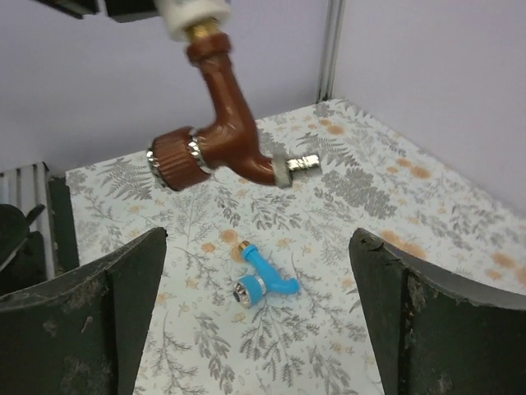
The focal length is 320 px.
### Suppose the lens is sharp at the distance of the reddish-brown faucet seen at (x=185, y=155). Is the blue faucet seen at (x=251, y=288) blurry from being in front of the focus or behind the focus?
behind the focus

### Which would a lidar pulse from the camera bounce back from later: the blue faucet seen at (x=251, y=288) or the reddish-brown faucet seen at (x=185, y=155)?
the blue faucet

